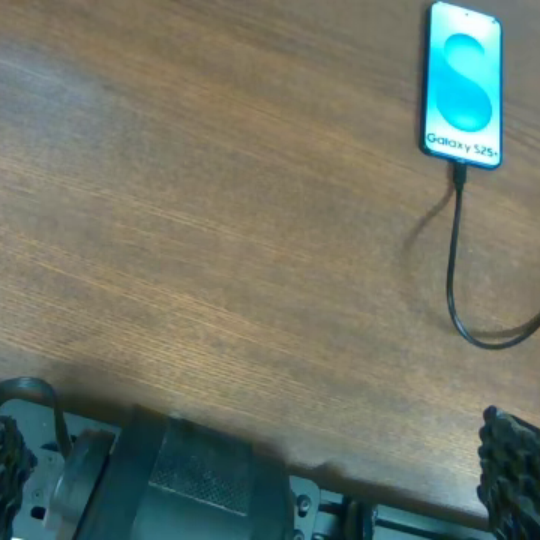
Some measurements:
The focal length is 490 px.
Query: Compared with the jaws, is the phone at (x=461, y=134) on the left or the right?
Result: Right.
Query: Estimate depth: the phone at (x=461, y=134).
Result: Approx. 42.0cm.
